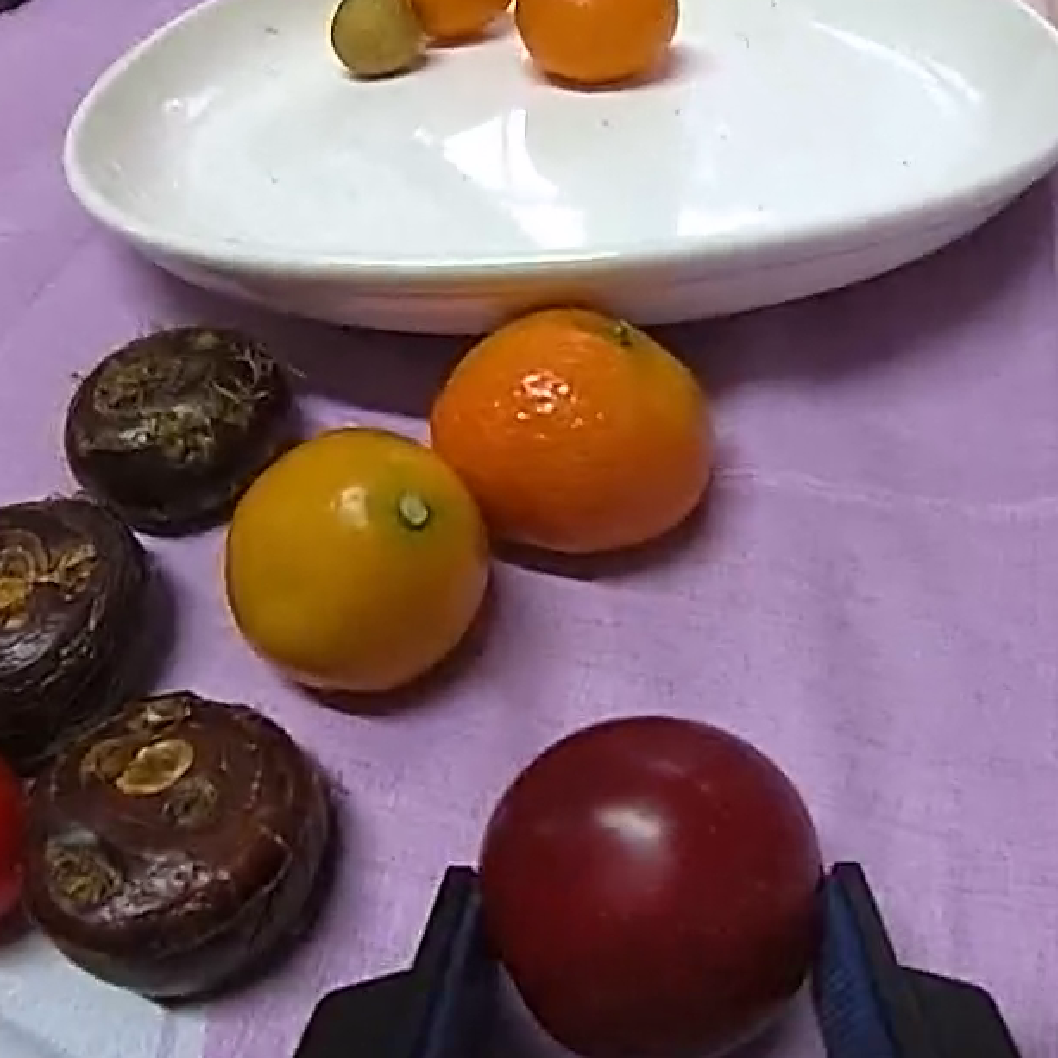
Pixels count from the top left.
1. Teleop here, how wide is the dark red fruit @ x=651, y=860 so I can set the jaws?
about 3.5 centimeters
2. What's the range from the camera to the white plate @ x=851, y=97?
about 25.9 centimeters
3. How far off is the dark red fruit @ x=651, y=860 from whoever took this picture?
about 10.0 centimeters
